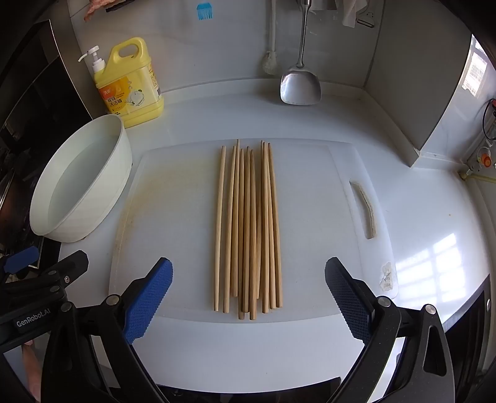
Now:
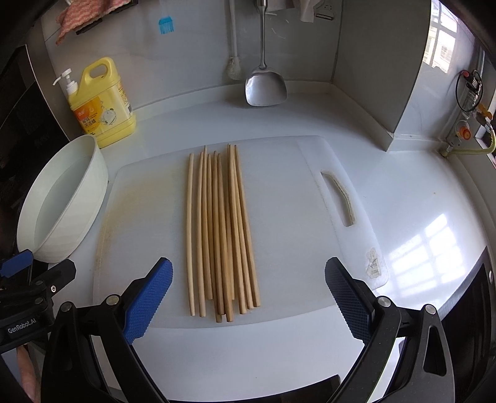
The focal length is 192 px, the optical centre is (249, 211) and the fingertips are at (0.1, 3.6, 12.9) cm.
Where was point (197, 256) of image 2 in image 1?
[225, 253]
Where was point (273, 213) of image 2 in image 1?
[302, 218]
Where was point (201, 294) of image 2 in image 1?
[226, 290]
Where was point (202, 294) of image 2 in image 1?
[227, 290]
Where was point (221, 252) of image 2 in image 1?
[250, 251]
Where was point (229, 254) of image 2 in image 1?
[258, 254]
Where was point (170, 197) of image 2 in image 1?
[199, 188]
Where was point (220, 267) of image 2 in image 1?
[248, 265]
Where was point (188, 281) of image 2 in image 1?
[215, 277]
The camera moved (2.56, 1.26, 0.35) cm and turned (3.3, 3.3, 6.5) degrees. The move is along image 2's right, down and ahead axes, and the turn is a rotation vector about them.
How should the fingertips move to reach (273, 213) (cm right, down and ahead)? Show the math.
In image 1: (302, 218)
Lens distortion: too large to triangulate
Estimated depth ≈ 23.7 cm
Right of the camera = (x − centre x) × depth ÷ focal length = (273 − 249) × 23.7 ÷ 192 = 3.0 cm
Down from the camera = (y − centre y) × depth ÷ focal length = (213 − 211) × 23.7 ÷ 192 = 0.2 cm
Offset = (right, down, depth) − fingertips = (3.0, 0.2, 23.7) − (0.1, 3.6, 12.9) = (2.9, -3.4, 10.8) cm
Would the fingertips close on that exact spot? no
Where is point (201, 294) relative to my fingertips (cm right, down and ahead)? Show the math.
In image 1: (226, 290)
Lens distortion: too large to triangulate
Estimated depth ≈ 18.2 cm
Right of the camera ≈ -5.0 cm
Down from the camera ≈ 8.6 cm
Offset = (right, down, depth) − fingertips = (-5.0, 8.6, 18.2) − (0.1, 3.6, 12.9) = (-5.1, 5.0, 5.3) cm
Would the fingertips close on that exact spot? no
